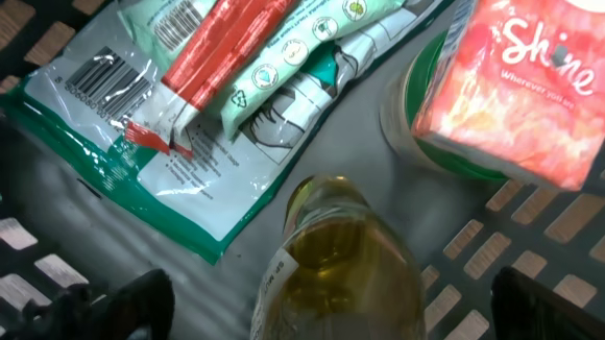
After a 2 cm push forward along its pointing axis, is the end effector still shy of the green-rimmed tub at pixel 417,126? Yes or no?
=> yes
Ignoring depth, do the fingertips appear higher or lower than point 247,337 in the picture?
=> higher
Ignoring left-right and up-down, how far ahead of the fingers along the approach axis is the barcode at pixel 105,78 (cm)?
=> 10.8 cm
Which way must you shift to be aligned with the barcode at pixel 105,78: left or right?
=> left
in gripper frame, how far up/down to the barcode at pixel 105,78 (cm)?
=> up 3.6 cm
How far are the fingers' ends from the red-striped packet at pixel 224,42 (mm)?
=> 122 mm
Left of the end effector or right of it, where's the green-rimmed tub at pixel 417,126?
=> right
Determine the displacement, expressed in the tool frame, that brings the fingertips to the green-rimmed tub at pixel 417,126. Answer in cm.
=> right 2.8 cm, up 3.6 cm, forward 3.3 cm
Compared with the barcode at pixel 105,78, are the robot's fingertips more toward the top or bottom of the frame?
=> bottom
